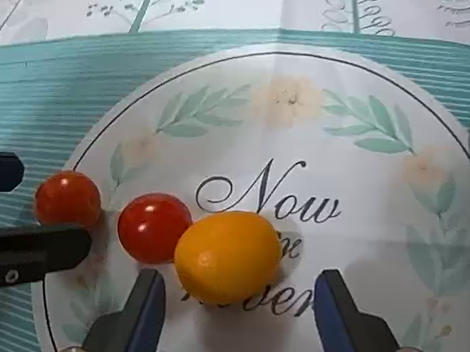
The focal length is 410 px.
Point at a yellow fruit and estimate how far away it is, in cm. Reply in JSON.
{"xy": [228, 257], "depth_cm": 12.8}
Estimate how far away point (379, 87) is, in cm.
18.1
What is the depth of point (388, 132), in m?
0.170
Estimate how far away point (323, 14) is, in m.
0.210
